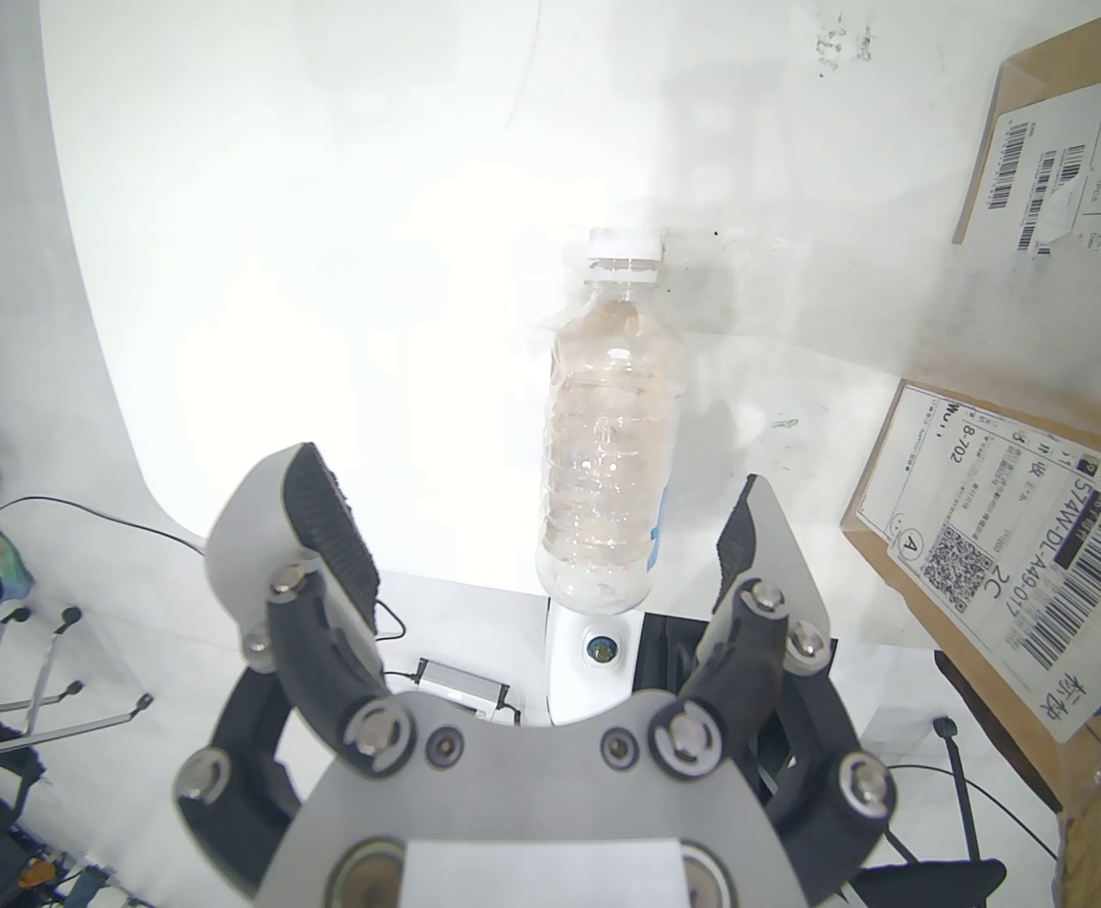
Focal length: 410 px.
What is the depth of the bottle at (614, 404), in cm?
18.5
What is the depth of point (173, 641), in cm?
138.6
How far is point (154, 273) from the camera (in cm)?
22.9
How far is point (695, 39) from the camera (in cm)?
15.7
